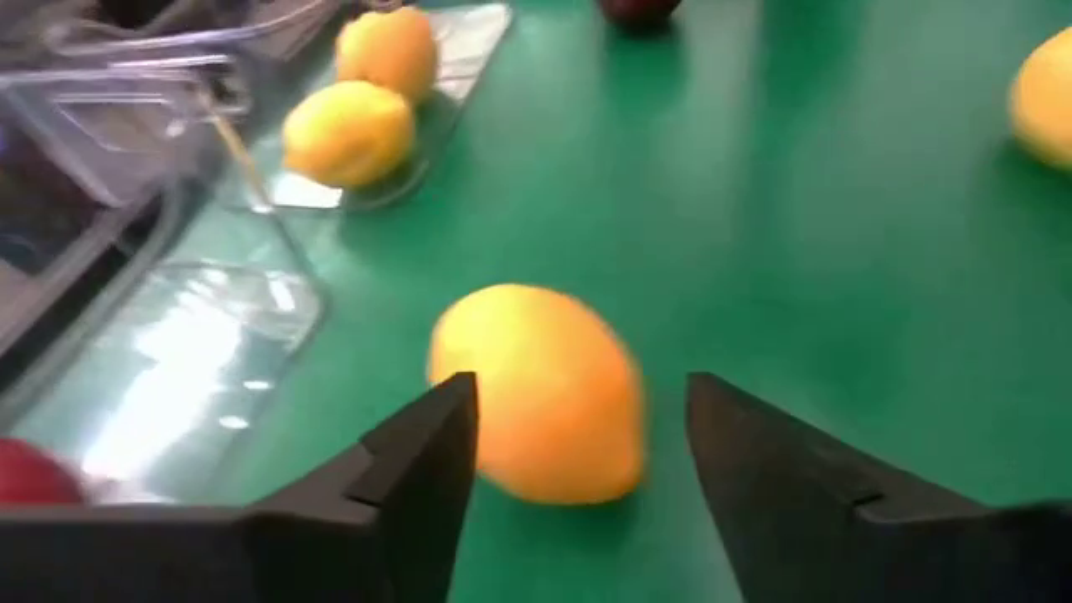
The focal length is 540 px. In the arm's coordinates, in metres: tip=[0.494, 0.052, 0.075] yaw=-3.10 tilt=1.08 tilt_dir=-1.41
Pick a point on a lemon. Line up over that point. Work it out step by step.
Lemon: pixel (540, 394)
Spot straight below the gripper: (620, 496)
Offset right in the picture: about -0.016 m
Offset up in the picture: about 0.021 m
Picture right, in the arm's axes = (cos(yaw), sin(yaw)) = (cos(-3.10), sin(-3.10)) = (-0.999, -0.042)
Picture up, in the arm's axes = (-sin(yaw), cos(yaw)) = (0.042, -0.999)
Move = offset right * picture right + offset up * picture up = -0.016 * (-0.999, -0.042) + 0.021 * (0.042, -0.999) = (0.017, -0.020) m
New position = tip + move = (0.494, 0.052) + (0.017, -0.020) = (0.511, 0.032) m
Length of the move = sqrt(0.017^2 + (-0.020)^2) = 0.026 m
Lined up to begin with (within 0.02 m)? 0.026 >= 0.02, so no
